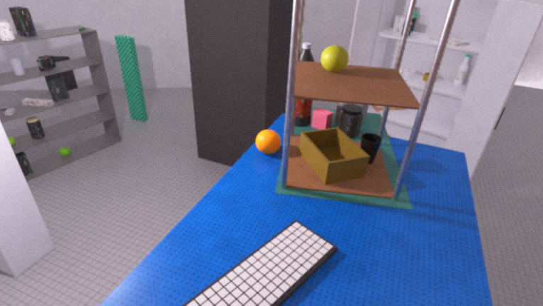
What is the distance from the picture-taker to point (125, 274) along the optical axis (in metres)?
1.706

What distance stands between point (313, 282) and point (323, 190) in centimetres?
31.4

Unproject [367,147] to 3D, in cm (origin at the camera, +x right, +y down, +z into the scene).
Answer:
(30.6, -1.8, 104.3)

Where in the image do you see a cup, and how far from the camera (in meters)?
(370, 146), 1.036 meters

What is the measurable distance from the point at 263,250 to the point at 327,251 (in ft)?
0.477

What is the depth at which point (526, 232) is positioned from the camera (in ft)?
6.837

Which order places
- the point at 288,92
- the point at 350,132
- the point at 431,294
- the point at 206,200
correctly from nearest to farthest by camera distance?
the point at 431,294, the point at 288,92, the point at 206,200, the point at 350,132

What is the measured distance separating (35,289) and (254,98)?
156.6 cm

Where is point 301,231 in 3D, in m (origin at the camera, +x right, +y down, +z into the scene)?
(0.073, 0.190, 0.793)

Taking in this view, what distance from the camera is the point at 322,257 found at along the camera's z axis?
2.401ft

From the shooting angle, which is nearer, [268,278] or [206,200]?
[268,278]

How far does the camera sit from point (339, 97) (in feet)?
2.701

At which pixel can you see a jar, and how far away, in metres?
(350, 120), 1.194 metres

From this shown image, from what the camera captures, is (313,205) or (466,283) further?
(313,205)

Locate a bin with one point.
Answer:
(333,150)

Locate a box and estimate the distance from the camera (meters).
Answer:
(321, 118), 1.259 meters

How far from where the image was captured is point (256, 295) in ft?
2.103

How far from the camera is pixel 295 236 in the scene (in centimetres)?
77.8

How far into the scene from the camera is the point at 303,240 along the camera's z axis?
2.526ft

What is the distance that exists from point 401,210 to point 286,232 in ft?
1.124

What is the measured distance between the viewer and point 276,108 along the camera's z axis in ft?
7.938
